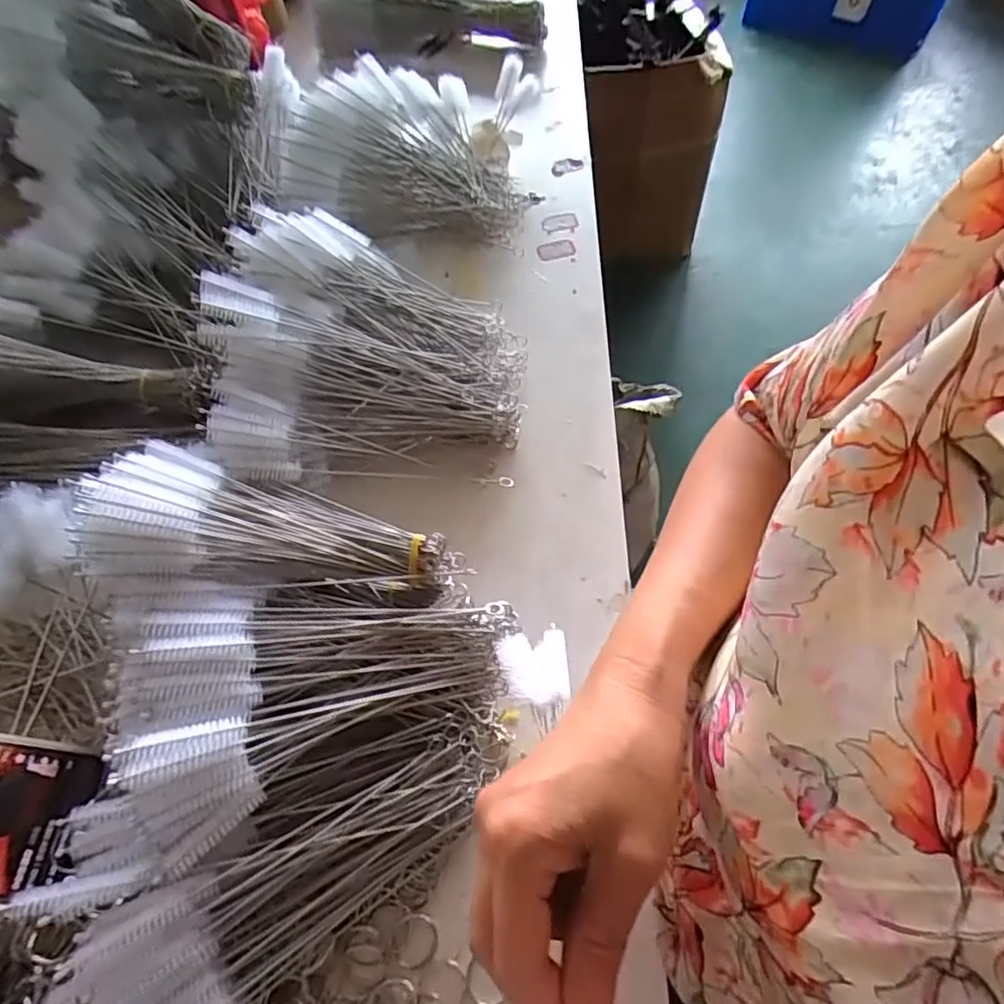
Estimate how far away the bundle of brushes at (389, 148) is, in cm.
61.2
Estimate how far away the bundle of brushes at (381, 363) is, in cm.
47.8
